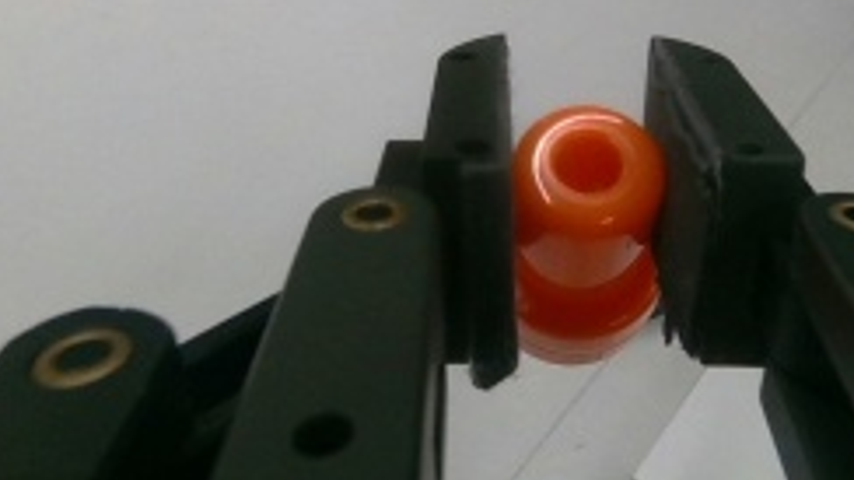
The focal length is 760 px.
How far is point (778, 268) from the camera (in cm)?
8.2
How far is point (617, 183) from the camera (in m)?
0.10
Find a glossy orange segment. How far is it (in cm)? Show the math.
Position in the image: (589, 162)
Edges: (588, 106), (588, 359)
Size in the image = 359 - 106 = 253 px
Physical size ≈ 3.6 cm
Distance from the camera = focal length * physical size / size in the image = 760 * 3.6 / 253 = 10.8 cm
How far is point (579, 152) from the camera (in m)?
0.10
